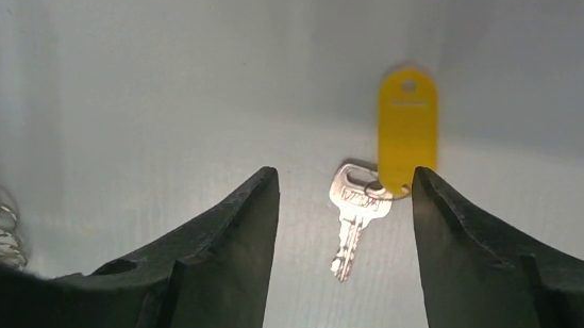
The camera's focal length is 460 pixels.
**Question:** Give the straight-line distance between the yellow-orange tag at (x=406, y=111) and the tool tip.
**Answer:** I estimate 39 mm.

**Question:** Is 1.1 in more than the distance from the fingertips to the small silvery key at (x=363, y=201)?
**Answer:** nope

